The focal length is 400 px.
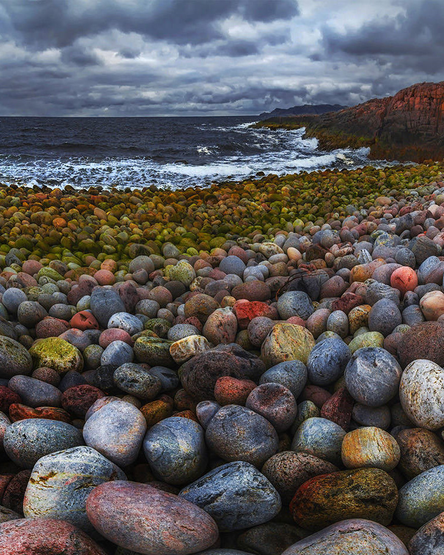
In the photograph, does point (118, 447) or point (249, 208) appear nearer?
point (118, 447)

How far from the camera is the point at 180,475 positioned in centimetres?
209

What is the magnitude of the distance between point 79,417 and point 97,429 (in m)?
0.49

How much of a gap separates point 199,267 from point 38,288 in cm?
176

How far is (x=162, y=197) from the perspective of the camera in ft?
28.2

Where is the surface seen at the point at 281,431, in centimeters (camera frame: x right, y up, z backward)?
(35, -89, -233)

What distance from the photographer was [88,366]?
3133 mm

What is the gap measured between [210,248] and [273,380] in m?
3.31

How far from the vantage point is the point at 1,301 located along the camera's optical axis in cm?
395

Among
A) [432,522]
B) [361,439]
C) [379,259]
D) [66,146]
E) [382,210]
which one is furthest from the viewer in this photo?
[66,146]

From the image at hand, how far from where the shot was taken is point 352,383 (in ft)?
7.70

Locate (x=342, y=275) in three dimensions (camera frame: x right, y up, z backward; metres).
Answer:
(1.26, 0.02, -4.19)

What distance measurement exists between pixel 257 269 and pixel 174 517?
311 cm

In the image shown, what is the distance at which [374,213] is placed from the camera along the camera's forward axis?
21.4ft

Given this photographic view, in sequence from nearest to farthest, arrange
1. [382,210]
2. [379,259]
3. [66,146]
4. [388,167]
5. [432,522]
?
[432,522], [379,259], [382,210], [388,167], [66,146]

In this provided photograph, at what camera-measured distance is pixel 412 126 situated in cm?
1802

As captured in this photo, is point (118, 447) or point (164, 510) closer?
point (164, 510)

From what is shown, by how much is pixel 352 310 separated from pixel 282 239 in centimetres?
251

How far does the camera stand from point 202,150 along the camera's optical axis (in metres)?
20.9

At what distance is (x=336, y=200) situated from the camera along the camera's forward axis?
784 centimetres

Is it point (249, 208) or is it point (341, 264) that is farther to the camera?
point (249, 208)

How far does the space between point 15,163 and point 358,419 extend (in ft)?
57.7

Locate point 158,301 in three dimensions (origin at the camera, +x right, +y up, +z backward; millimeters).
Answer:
(-644, -238, -4070)
